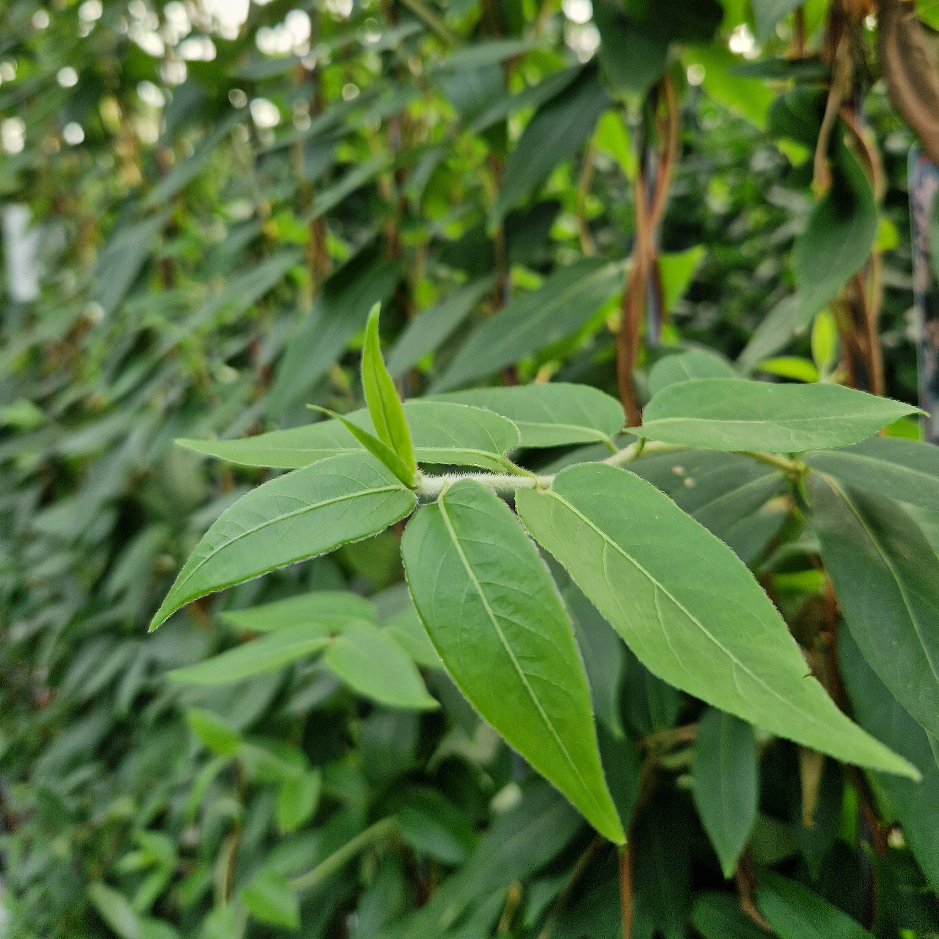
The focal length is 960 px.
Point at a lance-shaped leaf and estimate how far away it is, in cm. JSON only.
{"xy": [687, 607], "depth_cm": 18.8}
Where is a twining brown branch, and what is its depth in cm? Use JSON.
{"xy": [647, 246], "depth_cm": 38.5}
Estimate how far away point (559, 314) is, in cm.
37.8
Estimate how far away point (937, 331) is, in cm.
29.9
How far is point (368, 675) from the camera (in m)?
0.327
